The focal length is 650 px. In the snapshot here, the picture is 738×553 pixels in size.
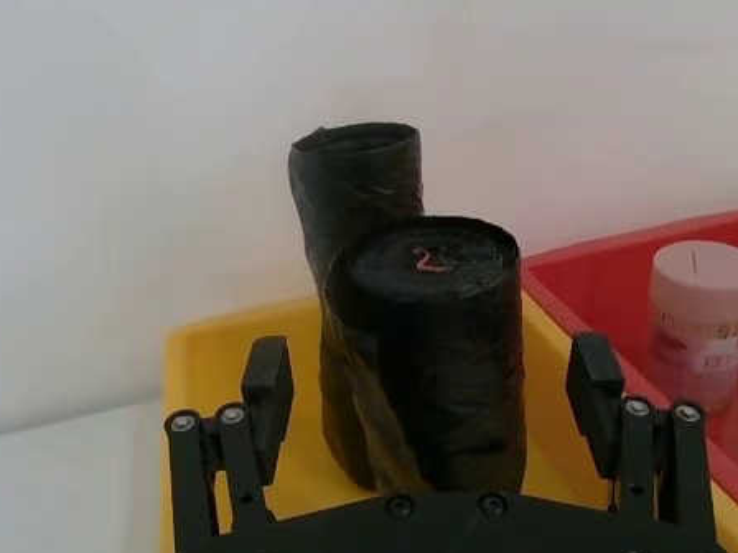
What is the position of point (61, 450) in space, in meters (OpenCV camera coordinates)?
(-0.179, 0.102, 0.385)

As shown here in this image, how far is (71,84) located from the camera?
1.052ft

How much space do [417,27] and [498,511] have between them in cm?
28.6

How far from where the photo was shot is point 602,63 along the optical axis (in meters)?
0.383

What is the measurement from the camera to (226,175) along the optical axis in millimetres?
362

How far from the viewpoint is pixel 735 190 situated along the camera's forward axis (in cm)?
45.3

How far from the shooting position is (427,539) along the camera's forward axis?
10.6 cm

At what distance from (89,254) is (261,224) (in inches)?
3.72

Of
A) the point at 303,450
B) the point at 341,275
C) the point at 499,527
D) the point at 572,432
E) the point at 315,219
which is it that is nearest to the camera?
the point at 499,527

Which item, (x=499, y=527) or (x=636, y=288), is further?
(x=636, y=288)

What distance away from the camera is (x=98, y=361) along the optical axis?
0.400 meters

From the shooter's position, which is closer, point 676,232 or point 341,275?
point 341,275

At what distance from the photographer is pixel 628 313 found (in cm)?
40.3

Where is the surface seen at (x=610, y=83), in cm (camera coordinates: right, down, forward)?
(14.7, -11.8, 39.0)

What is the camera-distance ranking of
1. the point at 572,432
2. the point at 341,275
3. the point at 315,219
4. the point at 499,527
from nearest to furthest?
the point at 499,527
the point at 341,275
the point at 315,219
the point at 572,432

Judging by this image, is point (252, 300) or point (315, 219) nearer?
point (315, 219)

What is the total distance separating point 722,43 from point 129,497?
0.449 metres

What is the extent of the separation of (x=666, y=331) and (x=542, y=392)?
7.5cm

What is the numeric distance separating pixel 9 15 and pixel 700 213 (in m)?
0.428

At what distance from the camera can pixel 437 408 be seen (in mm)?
162

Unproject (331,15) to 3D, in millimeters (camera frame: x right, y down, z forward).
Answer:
(-18, -128, 326)

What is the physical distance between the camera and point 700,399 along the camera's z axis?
13.24 inches

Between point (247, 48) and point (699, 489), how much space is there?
0.923ft
